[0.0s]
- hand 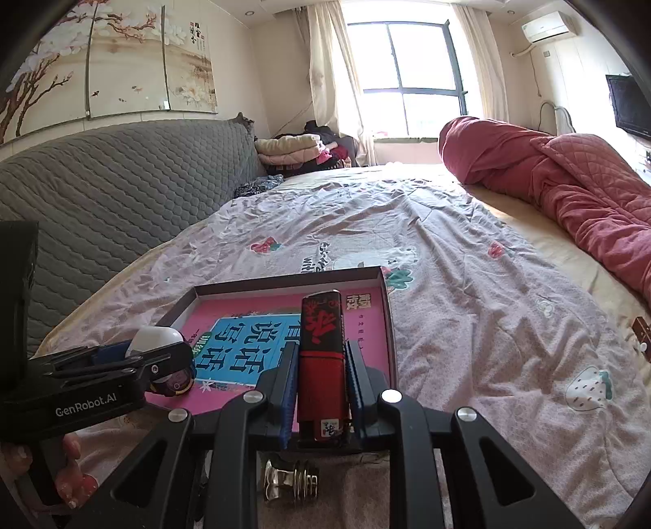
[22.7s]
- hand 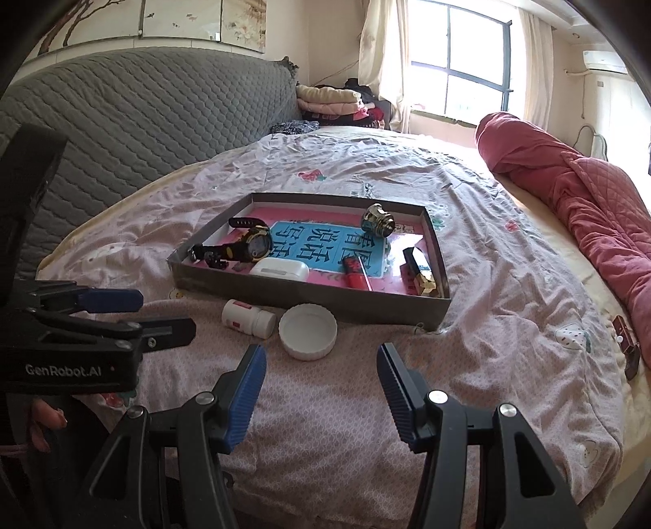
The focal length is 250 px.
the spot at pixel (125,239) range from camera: 345 mm.
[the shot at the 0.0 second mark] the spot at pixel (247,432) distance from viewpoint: 63 mm.
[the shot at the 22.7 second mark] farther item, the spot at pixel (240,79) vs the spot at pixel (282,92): The spot at pixel (282,92).
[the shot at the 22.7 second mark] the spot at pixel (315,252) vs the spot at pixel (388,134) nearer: The spot at pixel (315,252).
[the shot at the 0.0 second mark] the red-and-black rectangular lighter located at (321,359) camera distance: 108 mm.
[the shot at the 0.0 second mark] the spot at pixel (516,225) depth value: 474 mm.
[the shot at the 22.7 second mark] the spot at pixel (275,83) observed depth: 1231 mm.
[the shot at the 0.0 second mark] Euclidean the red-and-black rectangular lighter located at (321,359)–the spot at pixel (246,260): 446 mm.
